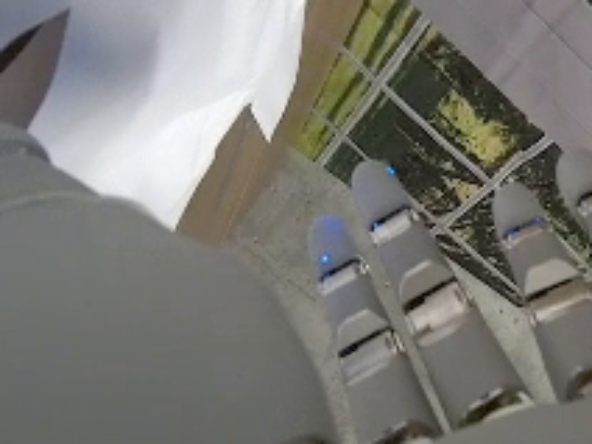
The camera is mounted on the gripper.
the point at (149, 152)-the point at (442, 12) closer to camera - The point at (149, 152).
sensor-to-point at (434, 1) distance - 69.7 centimetres.
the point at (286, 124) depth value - 80.1 centimetres.
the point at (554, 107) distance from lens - 69.1 centimetres.
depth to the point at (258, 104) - 44.1 centimetres.
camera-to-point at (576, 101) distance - 66.7 centimetres.
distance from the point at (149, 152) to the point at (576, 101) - 53.7 centimetres.
